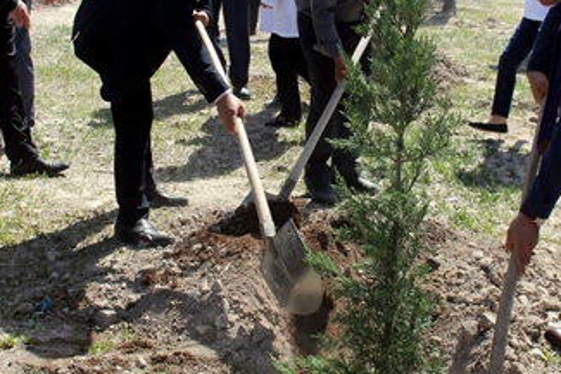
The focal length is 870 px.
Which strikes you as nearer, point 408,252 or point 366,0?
point 408,252

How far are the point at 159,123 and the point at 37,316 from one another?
11.2 feet

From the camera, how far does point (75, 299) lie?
431 cm

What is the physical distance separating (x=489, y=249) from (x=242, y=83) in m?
3.75

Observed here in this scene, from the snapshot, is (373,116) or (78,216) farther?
(78,216)

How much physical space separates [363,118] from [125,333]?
1863 mm

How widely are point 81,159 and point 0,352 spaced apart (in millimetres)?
2655

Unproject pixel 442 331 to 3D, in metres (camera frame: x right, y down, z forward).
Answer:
(0.74, 0.66, 3.95)

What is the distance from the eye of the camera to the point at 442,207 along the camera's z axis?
17.6ft

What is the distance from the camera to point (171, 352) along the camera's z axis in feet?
12.6

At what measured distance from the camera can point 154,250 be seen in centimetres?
474

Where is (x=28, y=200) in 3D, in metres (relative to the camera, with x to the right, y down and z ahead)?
(-1.55, 0.08, 5.50)

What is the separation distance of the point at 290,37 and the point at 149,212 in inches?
75.0

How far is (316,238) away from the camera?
463cm

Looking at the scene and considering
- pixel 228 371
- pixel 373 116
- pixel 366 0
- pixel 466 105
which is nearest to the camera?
pixel 373 116

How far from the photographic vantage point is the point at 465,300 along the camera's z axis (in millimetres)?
4108

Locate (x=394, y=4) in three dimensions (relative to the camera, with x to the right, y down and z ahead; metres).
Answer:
(0.34, -0.55, 2.59)

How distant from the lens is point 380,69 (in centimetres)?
265

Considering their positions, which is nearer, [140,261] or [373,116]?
[373,116]

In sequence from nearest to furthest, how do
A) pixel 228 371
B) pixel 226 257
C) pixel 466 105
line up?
pixel 228 371 → pixel 226 257 → pixel 466 105

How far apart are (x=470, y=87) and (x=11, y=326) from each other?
578cm

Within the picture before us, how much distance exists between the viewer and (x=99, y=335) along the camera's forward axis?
406 centimetres

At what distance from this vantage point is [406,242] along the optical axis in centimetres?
291
